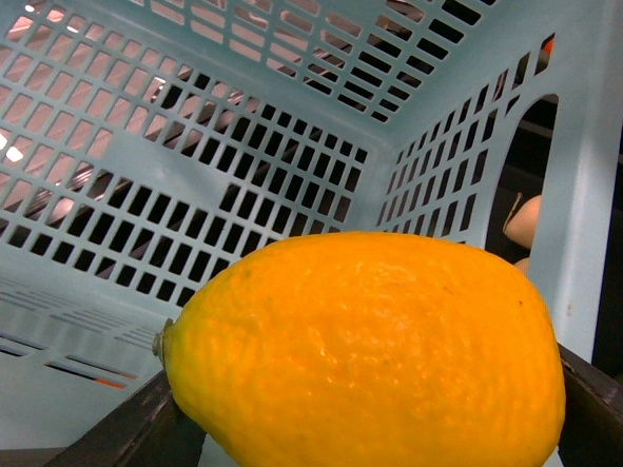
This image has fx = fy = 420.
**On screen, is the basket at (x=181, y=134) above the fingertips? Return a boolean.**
True.

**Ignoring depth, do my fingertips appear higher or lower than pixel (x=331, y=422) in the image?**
In the image, the fingertips appear higher than pixel (x=331, y=422).

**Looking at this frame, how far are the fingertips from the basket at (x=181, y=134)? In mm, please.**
That's about 268 mm.

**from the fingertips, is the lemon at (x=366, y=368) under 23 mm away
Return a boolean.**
false

